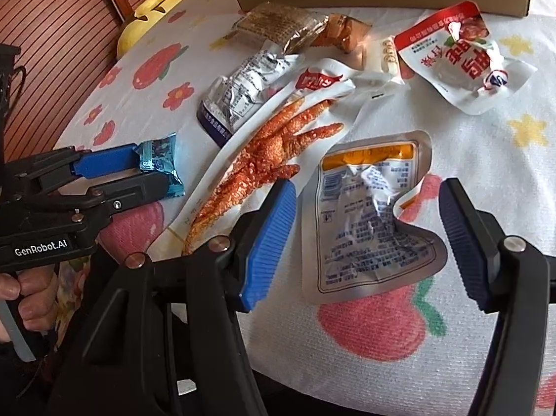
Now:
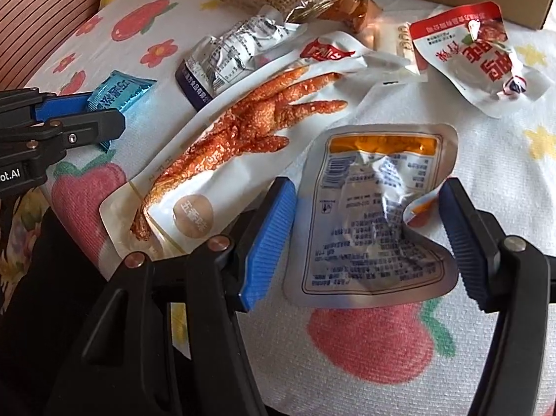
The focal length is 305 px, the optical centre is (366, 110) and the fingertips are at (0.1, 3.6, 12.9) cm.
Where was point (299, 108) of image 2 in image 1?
[303, 137]
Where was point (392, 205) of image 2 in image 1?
[382, 204]
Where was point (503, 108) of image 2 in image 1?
[483, 103]
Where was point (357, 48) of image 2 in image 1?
[344, 72]
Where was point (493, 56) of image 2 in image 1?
[472, 54]
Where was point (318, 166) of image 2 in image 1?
[315, 183]
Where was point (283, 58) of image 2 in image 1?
[283, 92]
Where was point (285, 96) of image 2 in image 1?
[289, 129]
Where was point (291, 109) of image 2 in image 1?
[296, 139]
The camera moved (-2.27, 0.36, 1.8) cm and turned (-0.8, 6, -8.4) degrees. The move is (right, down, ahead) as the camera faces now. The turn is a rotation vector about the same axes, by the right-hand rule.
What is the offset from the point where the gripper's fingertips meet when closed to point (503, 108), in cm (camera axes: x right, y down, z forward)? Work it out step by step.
Same point in image 1: (483, 103)
Lens distortion: small
Without the rotation = (483, 103) rotated by (0.8, -6, 8.4) degrees = (448, 113)
Parallax in x = 448 − 503 = -55 px
Pixels from centre = 448 − 366 = 82 px
Depth = (focal length × move right − pixels from centre × move ahead) / parallax = (305 × (-2.27) − 82 × 1.8) / (-55) = (-692.35 − 147.6) / (-55) = -839.95 / (-55) = 15.3 cm
Right of the camera ≈ 7.4 cm
Down from the camera ≈ -0.1 cm
From the fingertips = (right, down, depth) − fingertips = (7.4, -0.1, 15.3) − (0.1, 3.6, 12.9) = (7.3, -3.7, 2.4) cm
Between the fingers? no
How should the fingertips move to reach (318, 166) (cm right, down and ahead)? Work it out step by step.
Same point in image 1: (315, 183)
Lens distortion: small
Without the rotation = (315, 183) rotated by (0.8, -6, 8.4) degrees = (272, 170)
Parallax in x = 272 − 318 = -46 px
Pixels from centre = 272 − 366 = -94 px
Depth = (focal length × move right − pixels from centre × move ahead) / parallax = (305 × (-2.27) − (-94) × 1.8) / (-46) = (-692.35 − (-169.2)) / (-46) = -523.15 / (-46) = 11.4 cm
Right of the camera = (x − centre x) × depth / focal length = (318 − 366) × 11.4 / 305 = -1.8 cm
Down from the camera = (y − centre y) × depth / focal length = (166 − 110) × 11.4 / 305 = 2.1 cm
From the fingertips = (right, down, depth) − fingertips = (-1.8, 2.1, 11.4) − (0.1, 3.6, 12.9) = (-1.9, -1.5, -1.5) cm
Between the fingers? no
